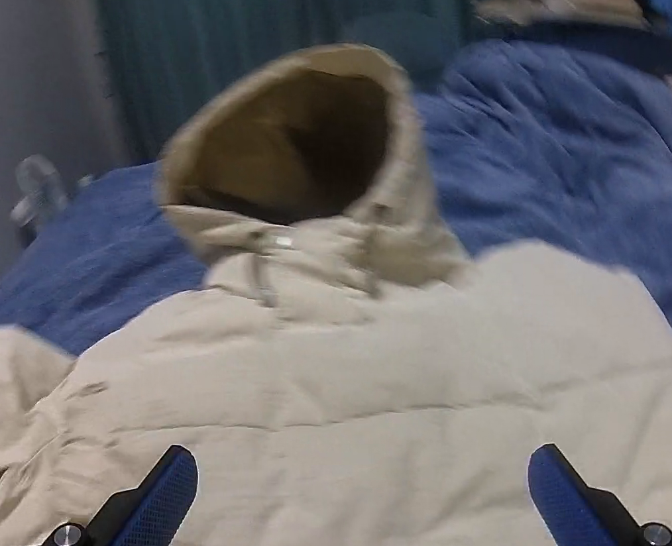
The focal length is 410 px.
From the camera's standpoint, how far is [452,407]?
0.775ft

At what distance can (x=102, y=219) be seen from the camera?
2.532 feet

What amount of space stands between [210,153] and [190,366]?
0.212 meters

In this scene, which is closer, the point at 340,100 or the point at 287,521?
the point at 287,521

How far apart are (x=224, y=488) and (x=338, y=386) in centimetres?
10.3

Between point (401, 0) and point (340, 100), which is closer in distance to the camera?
point (340, 100)

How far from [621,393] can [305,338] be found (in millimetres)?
235

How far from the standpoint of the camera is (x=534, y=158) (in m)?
0.591

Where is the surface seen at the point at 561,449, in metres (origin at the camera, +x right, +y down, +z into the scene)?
(0.128, 0.097, 0.190)

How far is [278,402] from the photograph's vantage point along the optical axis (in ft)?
0.880

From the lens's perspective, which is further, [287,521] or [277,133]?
[277,133]

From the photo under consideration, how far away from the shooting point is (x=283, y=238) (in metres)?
0.385

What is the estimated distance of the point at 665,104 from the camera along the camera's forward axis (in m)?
0.518

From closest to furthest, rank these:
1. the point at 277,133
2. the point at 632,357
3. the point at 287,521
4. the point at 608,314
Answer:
the point at 287,521, the point at 632,357, the point at 608,314, the point at 277,133

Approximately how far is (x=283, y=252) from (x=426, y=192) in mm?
139

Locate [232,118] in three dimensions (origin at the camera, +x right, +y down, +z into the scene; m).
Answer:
(-0.101, -0.153, 0.373)

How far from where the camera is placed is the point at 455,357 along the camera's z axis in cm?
27.1

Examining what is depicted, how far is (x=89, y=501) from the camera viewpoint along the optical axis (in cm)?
21.9

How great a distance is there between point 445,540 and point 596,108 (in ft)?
2.258

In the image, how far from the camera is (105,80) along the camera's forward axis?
2.009 m

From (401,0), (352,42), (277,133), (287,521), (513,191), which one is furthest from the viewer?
(401,0)

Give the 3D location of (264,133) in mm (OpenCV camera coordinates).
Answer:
(-71, -138, 381)

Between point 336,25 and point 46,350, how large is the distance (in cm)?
211.8
